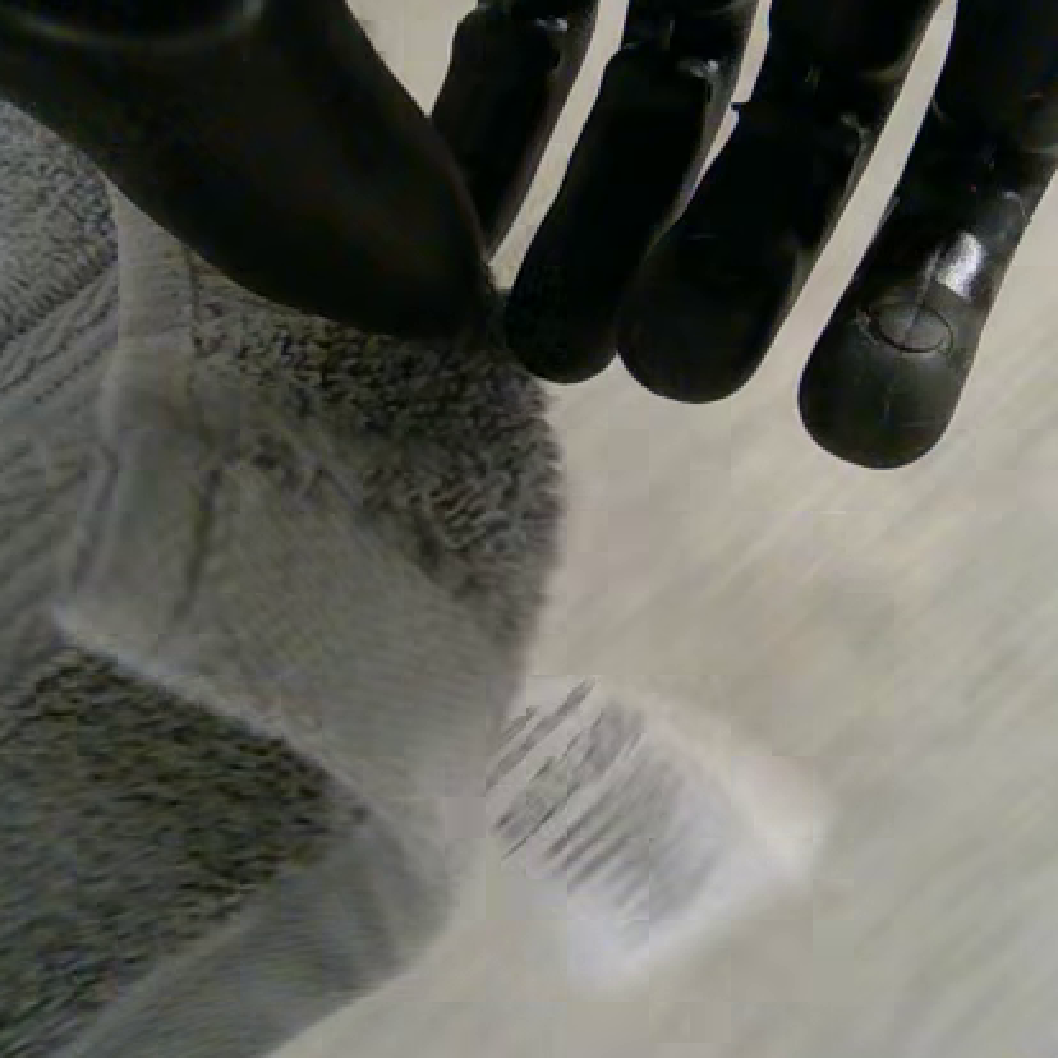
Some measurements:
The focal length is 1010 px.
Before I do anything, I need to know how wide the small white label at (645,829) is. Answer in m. 0.125 meters.
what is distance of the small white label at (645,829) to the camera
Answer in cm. 49.4 centimeters.
